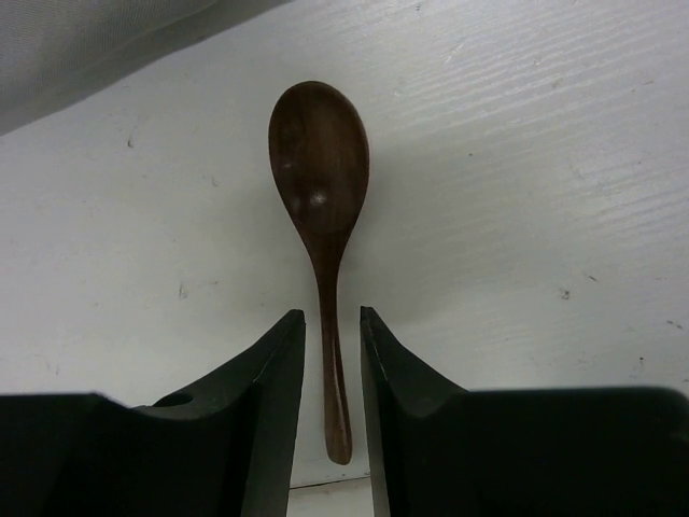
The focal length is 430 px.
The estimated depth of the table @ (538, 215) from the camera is 14.4 cm.
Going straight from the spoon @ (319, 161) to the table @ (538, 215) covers 7.6 cm.
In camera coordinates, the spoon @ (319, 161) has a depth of 13.2 cm.
